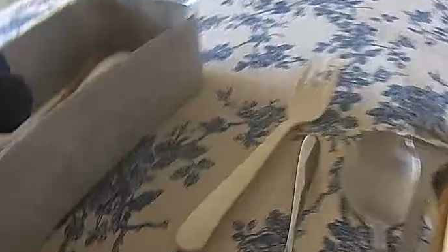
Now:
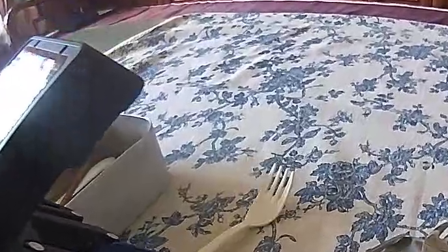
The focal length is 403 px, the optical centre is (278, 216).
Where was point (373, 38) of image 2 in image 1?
out of view
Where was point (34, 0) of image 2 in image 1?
out of view
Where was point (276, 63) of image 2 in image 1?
out of view
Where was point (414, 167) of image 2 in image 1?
out of view
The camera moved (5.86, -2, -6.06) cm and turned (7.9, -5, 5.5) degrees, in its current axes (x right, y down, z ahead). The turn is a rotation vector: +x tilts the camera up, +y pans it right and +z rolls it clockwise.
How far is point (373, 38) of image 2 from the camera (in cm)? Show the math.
Match in image 1: out of view, so can't triangulate
Estimated depth ≈ 54.1 cm
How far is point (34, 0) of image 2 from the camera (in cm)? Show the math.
Match in image 1: out of view, so can't triangulate
Estimated depth ≈ 145.6 cm
